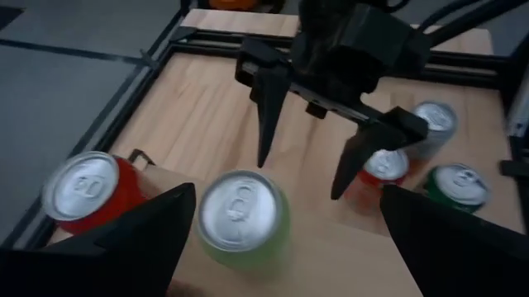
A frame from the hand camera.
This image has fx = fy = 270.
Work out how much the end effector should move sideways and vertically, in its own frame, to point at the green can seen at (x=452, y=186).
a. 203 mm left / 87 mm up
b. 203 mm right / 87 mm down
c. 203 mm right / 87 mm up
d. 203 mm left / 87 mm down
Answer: b
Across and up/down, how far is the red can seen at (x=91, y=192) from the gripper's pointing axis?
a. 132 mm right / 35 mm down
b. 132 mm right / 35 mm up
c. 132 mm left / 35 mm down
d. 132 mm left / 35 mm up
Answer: c
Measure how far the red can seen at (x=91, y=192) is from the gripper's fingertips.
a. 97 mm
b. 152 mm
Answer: b
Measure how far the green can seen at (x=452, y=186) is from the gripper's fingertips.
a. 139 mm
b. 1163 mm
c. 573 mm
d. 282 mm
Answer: d
